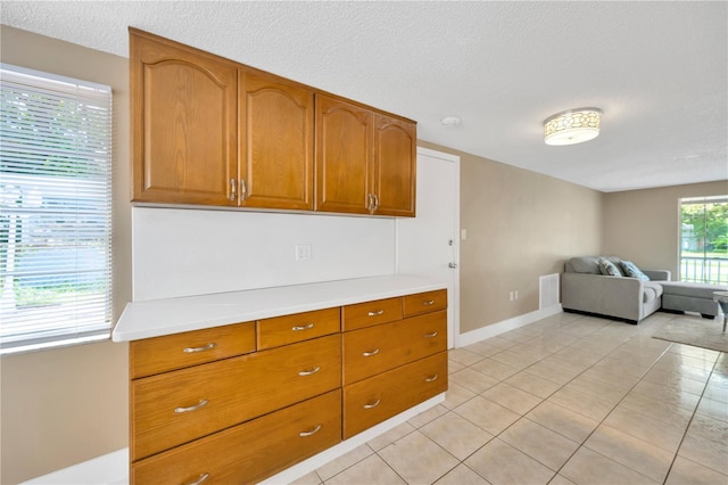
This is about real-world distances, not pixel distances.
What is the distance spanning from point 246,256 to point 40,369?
1057 millimetres

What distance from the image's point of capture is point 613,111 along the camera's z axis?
221 cm

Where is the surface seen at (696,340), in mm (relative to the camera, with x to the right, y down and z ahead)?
(3981, 1177, 3406)

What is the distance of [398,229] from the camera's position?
2.66m

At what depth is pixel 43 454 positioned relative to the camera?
136cm

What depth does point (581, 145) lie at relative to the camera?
3.03 metres

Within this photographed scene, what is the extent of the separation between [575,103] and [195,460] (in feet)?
10.1

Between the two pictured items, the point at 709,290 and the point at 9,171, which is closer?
the point at 9,171

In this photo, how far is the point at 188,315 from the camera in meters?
1.26

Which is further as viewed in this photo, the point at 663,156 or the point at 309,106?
the point at 663,156

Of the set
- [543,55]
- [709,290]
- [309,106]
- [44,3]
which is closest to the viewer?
[44,3]

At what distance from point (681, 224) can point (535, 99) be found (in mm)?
5647

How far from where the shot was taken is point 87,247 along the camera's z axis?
1.45 m

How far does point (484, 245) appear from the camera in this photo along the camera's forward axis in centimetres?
350

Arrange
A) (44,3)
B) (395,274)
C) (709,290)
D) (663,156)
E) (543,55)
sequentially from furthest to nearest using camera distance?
(709,290), (663,156), (395,274), (543,55), (44,3)

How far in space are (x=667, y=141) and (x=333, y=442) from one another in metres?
4.10

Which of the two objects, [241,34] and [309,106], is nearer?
[241,34]

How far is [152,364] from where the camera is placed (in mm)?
1107

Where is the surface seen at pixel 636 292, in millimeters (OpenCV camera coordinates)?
(3809, 692, 3980)

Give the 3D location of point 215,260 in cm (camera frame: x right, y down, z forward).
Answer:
(-91, 11, 175)

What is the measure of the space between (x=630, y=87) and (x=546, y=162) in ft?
6.48

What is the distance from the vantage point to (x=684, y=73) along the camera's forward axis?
1.68m

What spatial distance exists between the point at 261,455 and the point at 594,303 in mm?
5081
